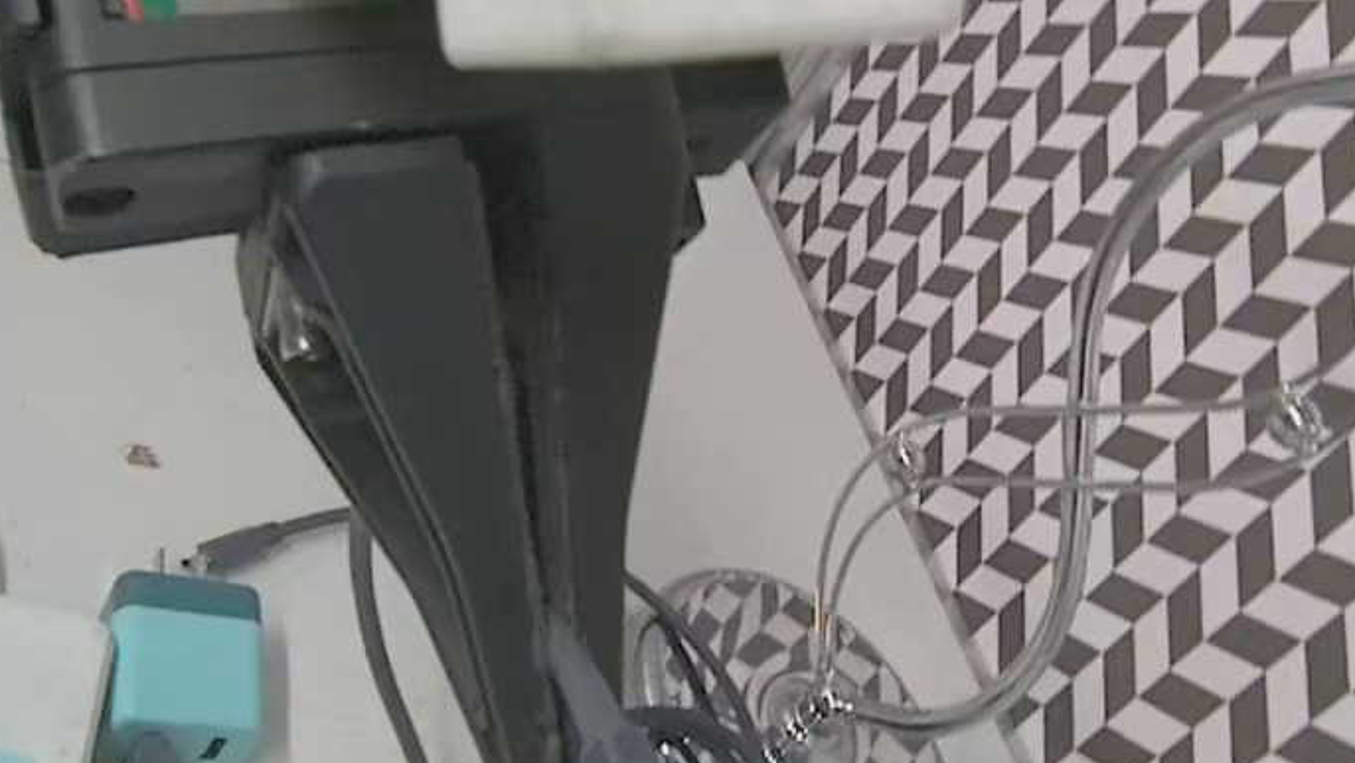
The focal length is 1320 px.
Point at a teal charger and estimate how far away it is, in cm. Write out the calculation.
Pixel: (188, 623)
Edge pixels: (111, 673), (263, 673)
Size in pixels = 263 - 111 = 152 px
Real size ≈ 4.2 cm
Distance = focal length * real size / size in pixels = 1320 * 4.2 / 152 = 36.5 cm
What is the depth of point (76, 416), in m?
0.448
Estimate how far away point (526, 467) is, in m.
0.165
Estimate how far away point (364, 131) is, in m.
0.147
